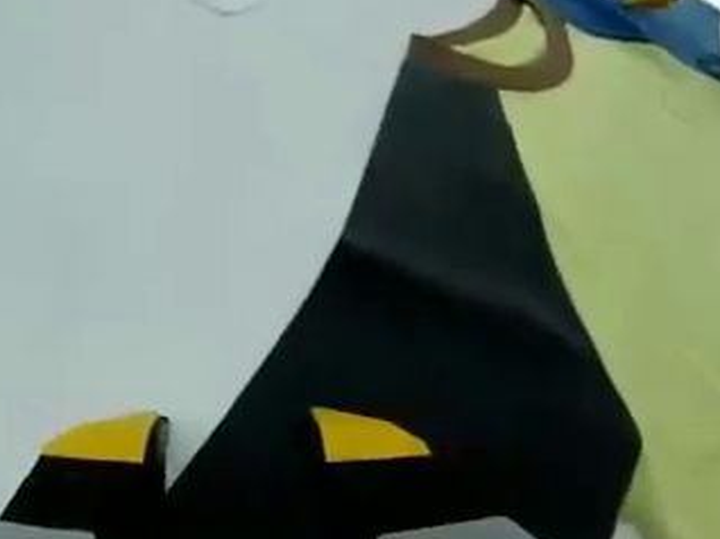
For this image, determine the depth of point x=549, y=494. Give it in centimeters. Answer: 12.8 centimeters
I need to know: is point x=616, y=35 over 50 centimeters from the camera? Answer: nope
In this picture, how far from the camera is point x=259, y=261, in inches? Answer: 6.1 inches
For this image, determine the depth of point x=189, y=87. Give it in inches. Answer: 7.4 inches
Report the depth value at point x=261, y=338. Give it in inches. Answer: 5.6 inches
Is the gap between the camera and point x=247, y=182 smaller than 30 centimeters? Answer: yep
